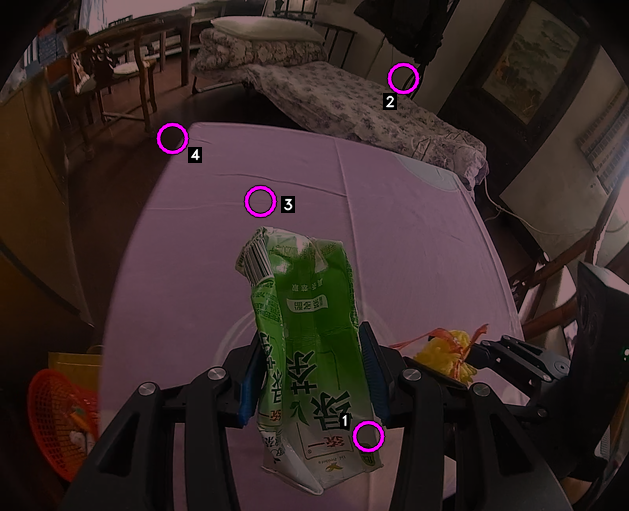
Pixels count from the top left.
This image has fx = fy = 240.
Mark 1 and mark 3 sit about 8.9 inches from each other.
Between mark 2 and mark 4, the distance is 57.7 inches.
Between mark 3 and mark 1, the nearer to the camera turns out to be mark 1.
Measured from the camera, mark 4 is 39.0 inches away.
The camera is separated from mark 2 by 45.8 inches.
